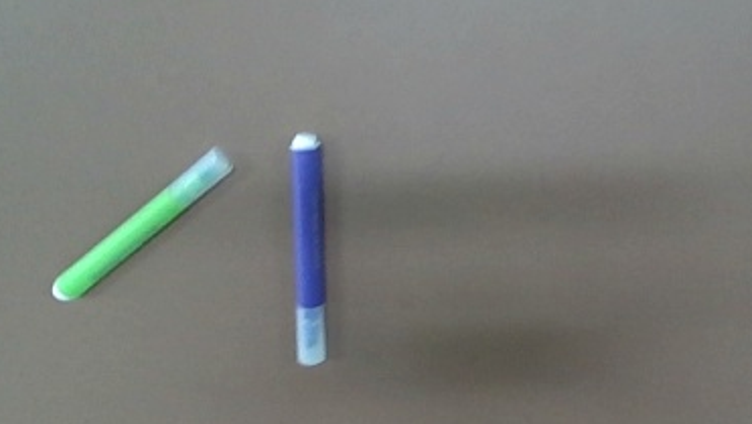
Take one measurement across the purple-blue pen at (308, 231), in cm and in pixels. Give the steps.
True span ≈ 13.5 cm
Edges: (305, 134), (313, 363)
Span in the image = √((313 − 305)² + (363 − 134)²) = 229 px
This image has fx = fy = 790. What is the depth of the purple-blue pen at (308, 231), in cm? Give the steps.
Depth = focal length × true span / span in the image = 790 × 13.5 / 229 = 46.6 cm
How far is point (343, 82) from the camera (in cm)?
42.2
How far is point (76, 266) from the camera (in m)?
0.452
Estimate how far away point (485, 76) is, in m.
0.418
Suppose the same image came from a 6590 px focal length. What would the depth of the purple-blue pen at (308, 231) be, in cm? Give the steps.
Depth = focal length × true span / span in the image = 6590 × 13.5 / 229 = 388.5 cm
